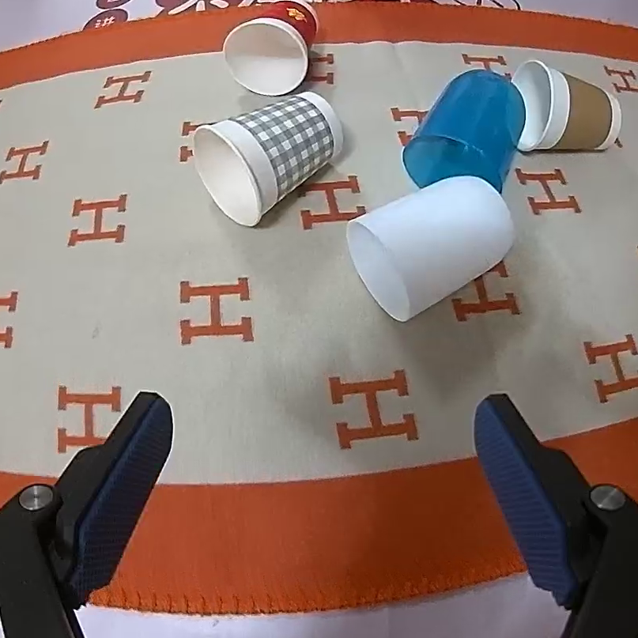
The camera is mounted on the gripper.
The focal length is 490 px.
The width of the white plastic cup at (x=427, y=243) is 64 millimeters.
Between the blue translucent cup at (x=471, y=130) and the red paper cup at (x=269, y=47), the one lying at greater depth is the red paper cup.
